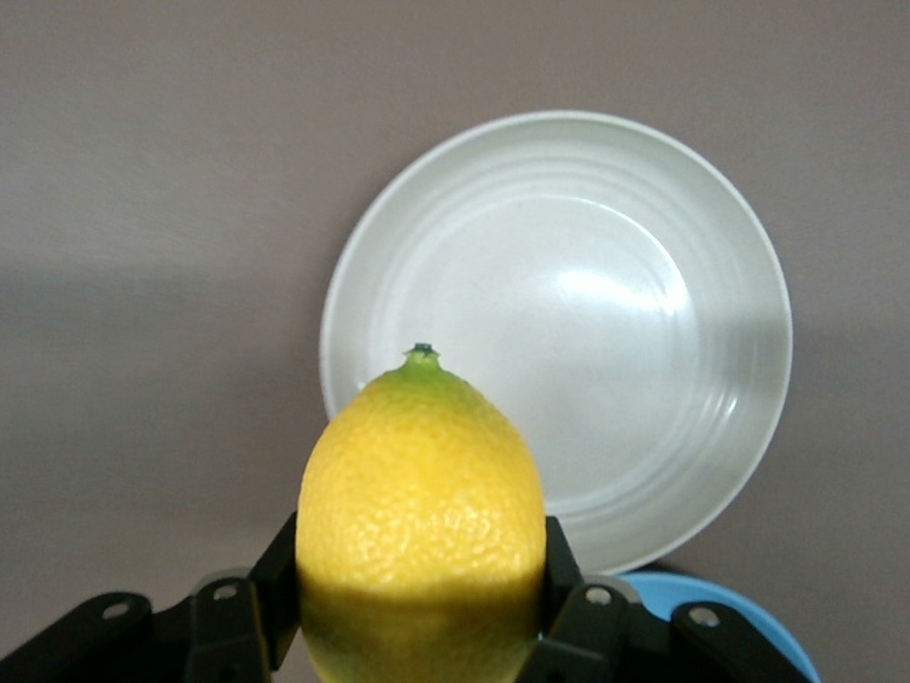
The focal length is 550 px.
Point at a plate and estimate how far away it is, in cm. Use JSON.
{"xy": [583, 269], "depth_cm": 24.7}
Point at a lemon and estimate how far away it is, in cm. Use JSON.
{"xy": [421, 537], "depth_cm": 11.2}
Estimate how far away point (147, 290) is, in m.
0.24
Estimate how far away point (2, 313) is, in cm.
24.0
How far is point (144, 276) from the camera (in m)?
0.24
